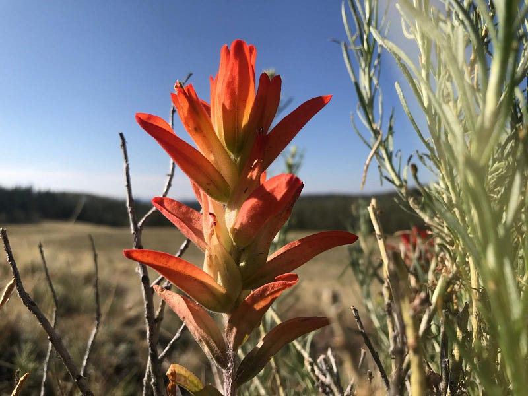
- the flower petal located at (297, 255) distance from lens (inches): 4.4
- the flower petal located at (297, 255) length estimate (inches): 1.1
